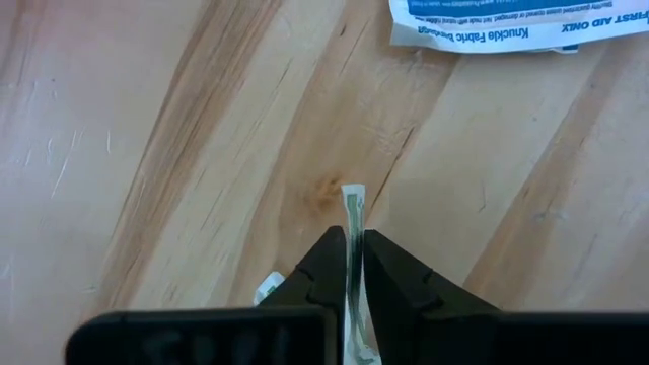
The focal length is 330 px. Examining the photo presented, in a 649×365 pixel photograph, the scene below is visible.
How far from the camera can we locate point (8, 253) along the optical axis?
5.03 inches

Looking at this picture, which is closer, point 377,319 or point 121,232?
point 377,319

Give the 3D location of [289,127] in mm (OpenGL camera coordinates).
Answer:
(-14, 21, -118)

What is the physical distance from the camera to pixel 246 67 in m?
0.114

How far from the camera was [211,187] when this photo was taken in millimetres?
122

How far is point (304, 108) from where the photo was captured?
0.117 meters

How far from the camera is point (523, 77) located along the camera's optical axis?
0.373ft

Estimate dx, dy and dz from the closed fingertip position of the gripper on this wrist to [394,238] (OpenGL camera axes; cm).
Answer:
(1.6, -0.1, -1.6)

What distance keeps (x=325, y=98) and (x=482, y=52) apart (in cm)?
5.4

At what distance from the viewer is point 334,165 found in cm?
12.0

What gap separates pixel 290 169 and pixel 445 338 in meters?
0.083

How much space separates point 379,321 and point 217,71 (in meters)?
0.096

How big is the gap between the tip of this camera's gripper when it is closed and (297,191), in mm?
30

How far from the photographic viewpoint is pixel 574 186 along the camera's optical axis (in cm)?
12.1

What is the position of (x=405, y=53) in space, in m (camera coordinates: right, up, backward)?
(0.027, 0.046, -0.113)

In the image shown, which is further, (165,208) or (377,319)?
(165,208)

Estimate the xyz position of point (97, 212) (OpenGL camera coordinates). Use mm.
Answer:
(-88, -10, -124)

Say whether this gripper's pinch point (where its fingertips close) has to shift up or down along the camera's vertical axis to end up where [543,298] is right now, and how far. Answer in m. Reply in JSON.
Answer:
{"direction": "down", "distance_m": 0.026}

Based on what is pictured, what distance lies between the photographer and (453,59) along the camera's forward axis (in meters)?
0.113

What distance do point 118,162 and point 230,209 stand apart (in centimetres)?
4.5

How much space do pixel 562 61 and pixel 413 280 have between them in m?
0.099

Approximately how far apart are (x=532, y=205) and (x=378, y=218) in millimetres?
58

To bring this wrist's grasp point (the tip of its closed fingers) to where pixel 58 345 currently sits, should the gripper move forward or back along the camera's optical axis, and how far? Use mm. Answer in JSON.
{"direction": "forward", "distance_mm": 26}

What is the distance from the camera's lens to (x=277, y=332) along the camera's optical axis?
36mm
